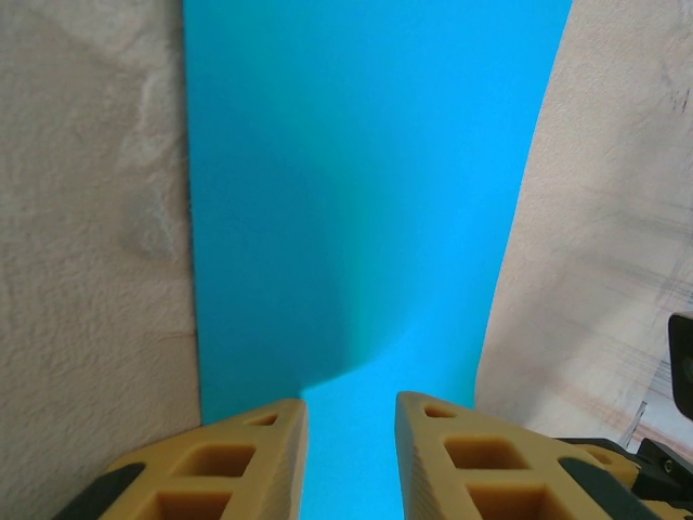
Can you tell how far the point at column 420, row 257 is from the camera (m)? 0.102
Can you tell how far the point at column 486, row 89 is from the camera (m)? 0.097
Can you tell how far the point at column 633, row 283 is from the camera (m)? 0.272
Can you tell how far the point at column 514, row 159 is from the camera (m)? 0.116
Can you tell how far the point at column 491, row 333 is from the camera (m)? 0.147
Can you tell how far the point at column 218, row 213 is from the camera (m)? 0.064
